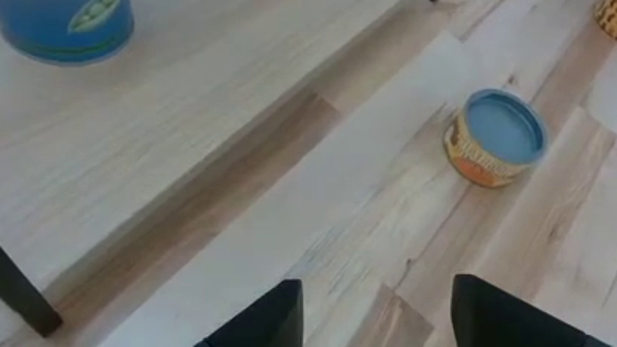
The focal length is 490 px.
Estimate the camera's range to the surface at (x=578, y=34). [inches] -> 19.2
Compute the depth difference, the surface at (x=595, y=44) minus the surface at (x=610, y=153). [inches] -> 3.2
Given the surface at (x=191, y=212) and the surface at (x=516, y=65), return the one closer to the camera. -> surface at (x=191, y=212)
I want to know how far the surface at (x=438, y=109) is from the camera. [inches] -> 15.1
